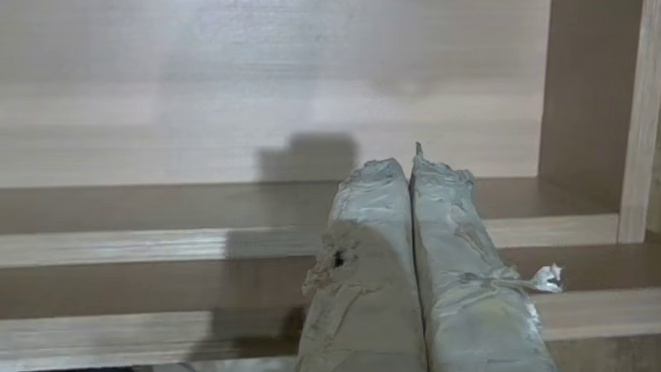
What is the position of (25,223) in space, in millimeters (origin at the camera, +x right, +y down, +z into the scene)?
(-178, 22, 367)

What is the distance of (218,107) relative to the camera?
444 mm

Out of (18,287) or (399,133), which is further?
(399,133)

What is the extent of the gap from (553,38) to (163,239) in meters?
0.307

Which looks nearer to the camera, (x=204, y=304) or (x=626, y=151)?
(x=204, y=304)

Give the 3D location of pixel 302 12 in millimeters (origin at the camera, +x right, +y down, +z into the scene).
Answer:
(-19, -120, 438)

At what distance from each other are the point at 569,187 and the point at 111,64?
0.327 metres

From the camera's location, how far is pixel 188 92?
0.439 metres

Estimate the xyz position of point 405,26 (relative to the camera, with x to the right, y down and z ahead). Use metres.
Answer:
(0.053, -0.113, 0.448)

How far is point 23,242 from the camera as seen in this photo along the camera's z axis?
34.8 centimetres

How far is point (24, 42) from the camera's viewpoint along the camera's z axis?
41.9 cm

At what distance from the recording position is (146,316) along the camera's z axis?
0.288 metres

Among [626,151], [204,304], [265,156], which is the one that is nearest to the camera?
[204,304]

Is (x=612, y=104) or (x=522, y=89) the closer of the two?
(x=612, y=104)

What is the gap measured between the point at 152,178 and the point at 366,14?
19.1cm

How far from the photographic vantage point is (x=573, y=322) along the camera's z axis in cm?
29.3

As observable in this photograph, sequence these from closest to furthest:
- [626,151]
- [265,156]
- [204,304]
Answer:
[204,304], [626,151], [265,156]

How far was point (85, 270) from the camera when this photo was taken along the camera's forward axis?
1.103ft

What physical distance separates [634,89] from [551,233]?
9.6cm

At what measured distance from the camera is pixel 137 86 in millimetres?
434

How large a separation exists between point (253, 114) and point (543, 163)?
22.1 centimetres

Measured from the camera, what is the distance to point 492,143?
473 mm

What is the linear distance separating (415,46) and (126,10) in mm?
199
